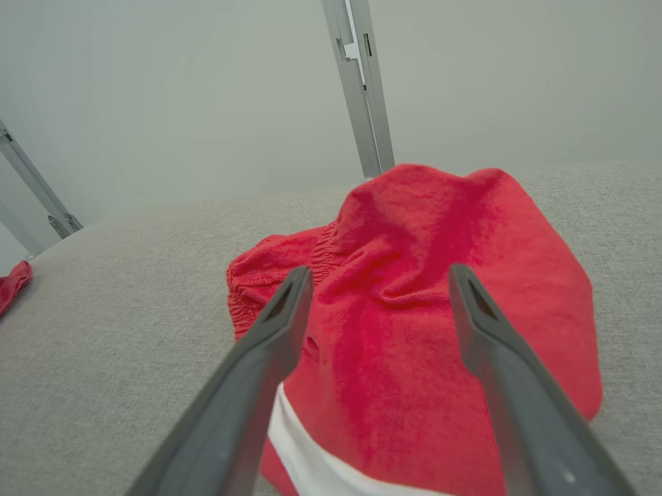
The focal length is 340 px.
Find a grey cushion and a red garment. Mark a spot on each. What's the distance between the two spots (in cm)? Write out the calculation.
Grey cushion: pixel (51, 410), depth ≈ 21.8 cm
Red garment: pixel (384, 394), depth ≈ 13.6 cm
Gap across the image ≈ 22.2 cm
Depth gap = 21.8 − 13.6 = 8.2 cm
Straight-line distance = √(gap across the image² + depth gap²) = √(22.2² + 8.2²) = 23.7 cm
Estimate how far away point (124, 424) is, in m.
0.197
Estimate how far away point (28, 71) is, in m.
0.765
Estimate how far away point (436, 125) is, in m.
0.641
